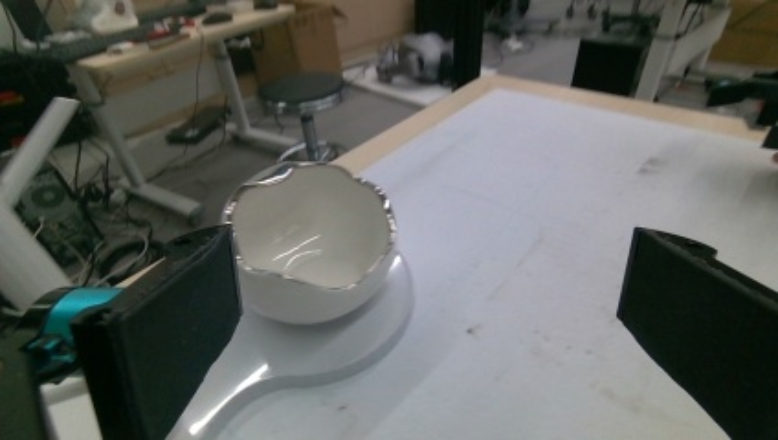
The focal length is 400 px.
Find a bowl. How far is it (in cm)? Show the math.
Pixel: (309, 215)
Edge pixels: (294, 164), (333, 317)
Size in pixels = sqrt((333 - 294)**2 + (317 - 164)**2) = 158 px
True size ~ 12.5 cm
Distance from the camera = focal length * true size / size in pixels = 400 * 12.5 / 158 = 31.6 cm
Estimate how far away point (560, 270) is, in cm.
36.6
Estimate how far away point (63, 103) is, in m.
0.165
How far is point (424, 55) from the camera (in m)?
2.271
